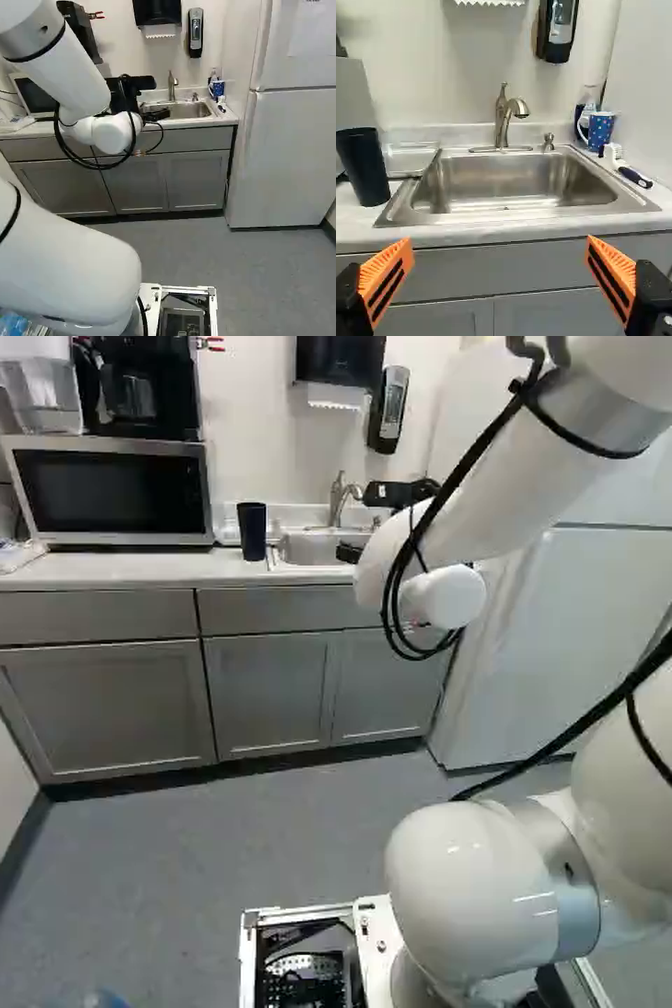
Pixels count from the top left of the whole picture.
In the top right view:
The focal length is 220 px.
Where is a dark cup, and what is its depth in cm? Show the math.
Pixel: (363, 166)
Opposite edges: (353, 128), (372, 206)
Apparent span = √((372 − 353)² + (206 − 128)²) = 80 px
Physical span ≈ 18.7 cm
Depth = focal length × physical span ÷ apparent span = 220 × 18.7 ÷ 80 = 51.4 cm
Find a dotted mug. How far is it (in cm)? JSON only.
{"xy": [601, 130], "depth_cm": 82.6}
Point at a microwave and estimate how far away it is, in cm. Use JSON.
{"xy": [346, 101], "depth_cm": 65.0}
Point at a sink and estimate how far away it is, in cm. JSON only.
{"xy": [506, 185], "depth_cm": 90.5}
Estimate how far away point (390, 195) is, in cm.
55.7
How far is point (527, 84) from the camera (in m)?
0.90
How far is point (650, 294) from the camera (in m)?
0.11
